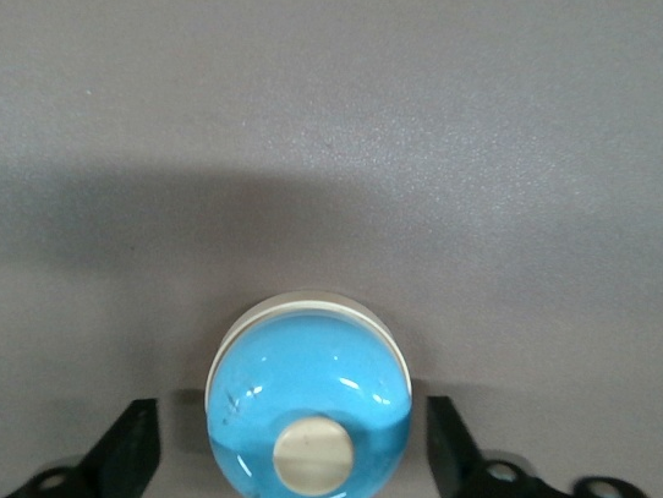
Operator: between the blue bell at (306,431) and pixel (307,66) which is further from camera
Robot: Pixel (307,66)
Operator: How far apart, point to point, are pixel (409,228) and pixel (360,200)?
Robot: Around 18 mm
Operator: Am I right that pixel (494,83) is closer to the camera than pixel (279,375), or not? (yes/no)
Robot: No
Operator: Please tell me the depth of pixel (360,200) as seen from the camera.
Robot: Around 150 mm
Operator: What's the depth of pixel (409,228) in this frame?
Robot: Around 152 mm
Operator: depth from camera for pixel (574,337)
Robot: Around 159 mm
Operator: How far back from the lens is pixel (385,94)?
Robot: Around 146 mm
